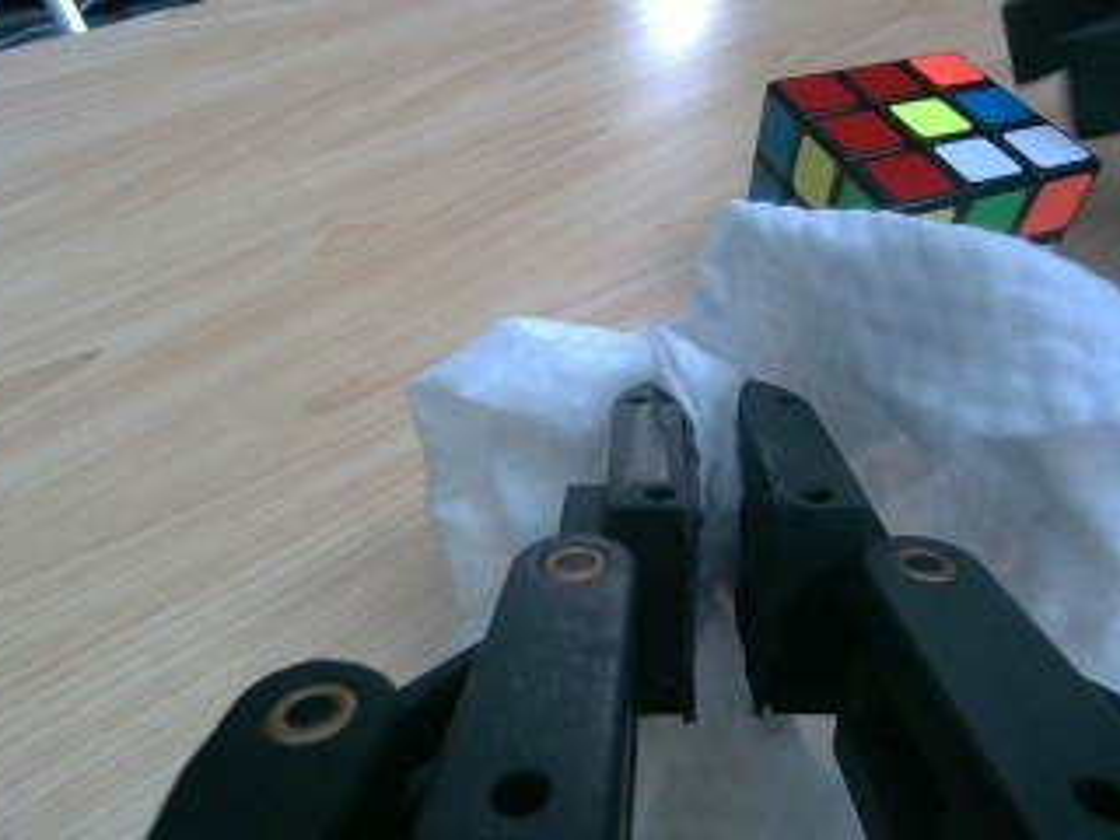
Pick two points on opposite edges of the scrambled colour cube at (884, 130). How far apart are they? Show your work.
True span: about 7.7 cm
Endpoints: (760, 111), (1099, 164)
Apparent span = sqrt((1099 - 760)^2 + (164 - 111)^2) = 343 px
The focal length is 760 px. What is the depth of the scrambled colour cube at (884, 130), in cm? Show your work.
Distance = focal length * true span / apparent span = 760 * 7.7 / 343 = 17.1 cm
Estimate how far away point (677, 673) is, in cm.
8.1
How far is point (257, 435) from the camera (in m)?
0.183
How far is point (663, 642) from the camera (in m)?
0.081
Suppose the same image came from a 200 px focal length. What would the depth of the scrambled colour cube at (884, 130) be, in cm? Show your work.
Distance = focal length * true span / apparent span = 200 * 7.7 / 343 = 4.5 cm
